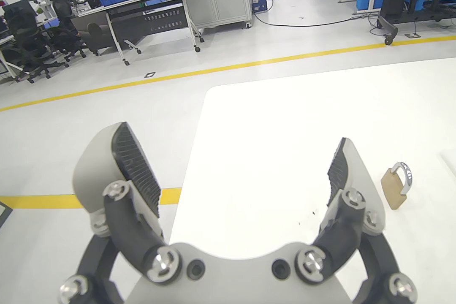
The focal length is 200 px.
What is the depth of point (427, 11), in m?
2.084
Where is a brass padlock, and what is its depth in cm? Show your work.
Location: (395, 191)
Edges: (391, 168), (405, 199)
Apparent size = sqrt((405 - 391)^2 + (199 - 168)^2) = 34 px
True size ≈ 4.0 cm
Distance = focal length * true size / apparent size = 200 * 4.0 / 34 = 23.5 cm
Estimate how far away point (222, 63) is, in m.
2.307
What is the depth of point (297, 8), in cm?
338.0
